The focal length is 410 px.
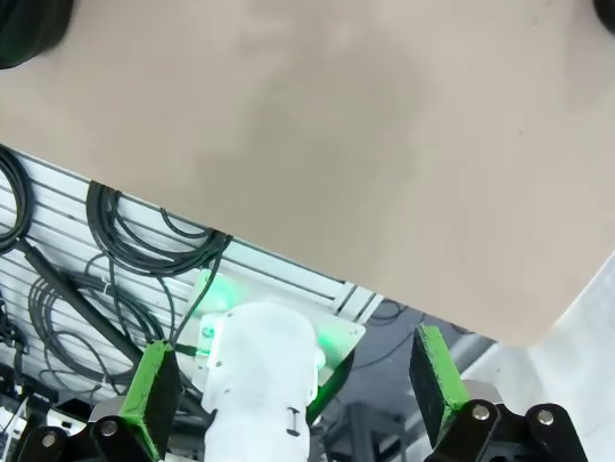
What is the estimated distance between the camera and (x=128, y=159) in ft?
0.97

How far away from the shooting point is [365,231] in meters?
0.33

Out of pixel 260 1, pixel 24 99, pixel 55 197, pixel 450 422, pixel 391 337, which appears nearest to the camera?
pixel 450 422

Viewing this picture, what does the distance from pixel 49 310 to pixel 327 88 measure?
54.5cm

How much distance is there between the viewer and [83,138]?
28.5cm

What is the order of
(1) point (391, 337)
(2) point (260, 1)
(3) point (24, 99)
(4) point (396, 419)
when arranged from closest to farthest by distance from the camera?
(2) point (260, 1) → (3) point (24, 99) → (1) point (391, 337) → (4) point (396, 419)

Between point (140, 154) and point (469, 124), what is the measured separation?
24.9 centimetres

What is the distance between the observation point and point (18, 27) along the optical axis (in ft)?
0.59

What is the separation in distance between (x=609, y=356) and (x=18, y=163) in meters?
1.58

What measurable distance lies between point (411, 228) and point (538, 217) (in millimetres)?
119

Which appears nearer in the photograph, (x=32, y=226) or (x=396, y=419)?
(x=32, y=226)

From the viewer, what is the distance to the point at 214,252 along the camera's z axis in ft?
1.65

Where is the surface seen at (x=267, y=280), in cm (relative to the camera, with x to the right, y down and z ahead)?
(-5.2, 6.3, 52.5)

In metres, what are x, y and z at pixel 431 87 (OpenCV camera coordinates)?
(0.088, -0.102, 0.275)

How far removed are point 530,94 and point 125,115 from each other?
0.30m

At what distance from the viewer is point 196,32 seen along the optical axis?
252 millimetres

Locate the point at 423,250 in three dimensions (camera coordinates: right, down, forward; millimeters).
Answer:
(98, 16, 341)

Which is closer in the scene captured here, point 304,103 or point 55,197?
point 304,103

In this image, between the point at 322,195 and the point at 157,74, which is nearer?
the point at 157,74

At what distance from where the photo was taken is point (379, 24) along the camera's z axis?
0.25 metres

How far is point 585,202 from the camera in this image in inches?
12.54

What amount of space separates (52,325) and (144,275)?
22.9 centimetres

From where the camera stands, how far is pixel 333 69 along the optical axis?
0.882ft
